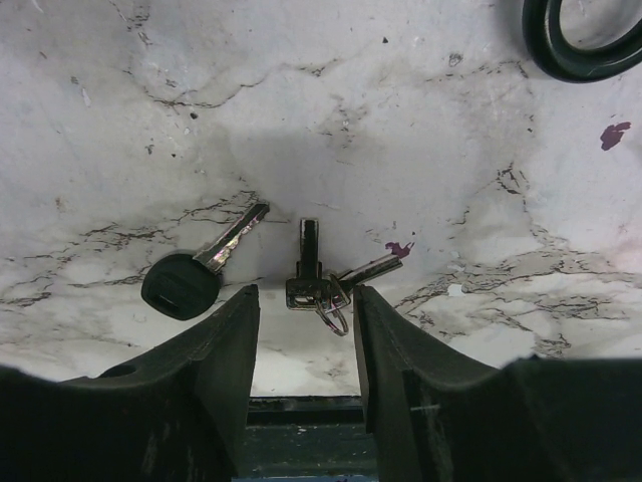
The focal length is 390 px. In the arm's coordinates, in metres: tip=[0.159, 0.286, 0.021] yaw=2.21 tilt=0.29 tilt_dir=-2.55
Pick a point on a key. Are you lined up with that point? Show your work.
Key: at (308, 288)
Where the gripper would land: (308, 291)
Error right in the picture ~ 0.000 m
Error up in the picture ~ 0.002 m
Picture right, in the arm's axes = (cos(yaw), sin(yaw)) = (cos(2.21), sin(2.21)) = (-0.597, 0.803)
Picture up, in the arm's axes = (-sin(yaw), cos(yaw)) = (-0.803, -0.597)
Move = error right * picture right + error up * picture up = 0.000 * (-0.597, 0.803) + 0.002 * (-0.803, -0.597) = (-0.002, -0.001) m
New position = tip + move = (0.159, 0.286) + (-0.002, -0.001) = (0.157, 0.285) m
Length of the move = sqrt((-0.002)**2 + (-0.001)**2) = 0.002 m
Lined up (within 0.02 m)? 0.002 < 0.02, so yes
